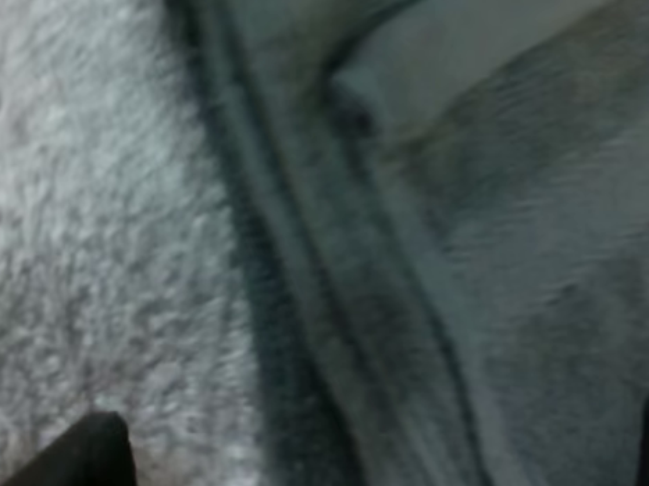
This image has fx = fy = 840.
(1) What distance separates the spot at pixel x=57, y=422 from the camera?
Solution: 13.4 cm.
(2) Please estimate how far the spot at pixel x=57, y=422 lies from the spot at pixel x=204, y=50.
Solution: 6.9 cm.
(3) How much more remote from the camera is the spot at pixel x=204, y=50 than the spot at pixel x=21, y=32?
Solution: 2.1 cm.
